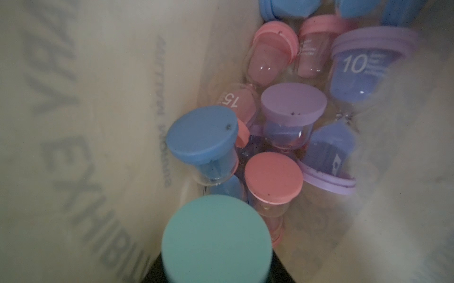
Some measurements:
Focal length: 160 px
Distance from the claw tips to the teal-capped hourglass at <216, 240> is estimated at 0.035 metres.
